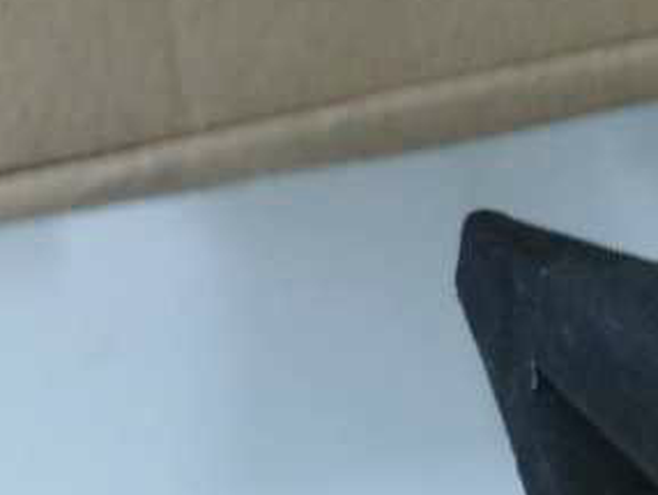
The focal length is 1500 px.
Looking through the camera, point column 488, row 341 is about 149 millimeters away.
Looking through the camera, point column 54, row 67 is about 116 millimeters away.
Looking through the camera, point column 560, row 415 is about 134 millimeters away.
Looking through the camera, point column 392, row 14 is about 121 millimeters away.
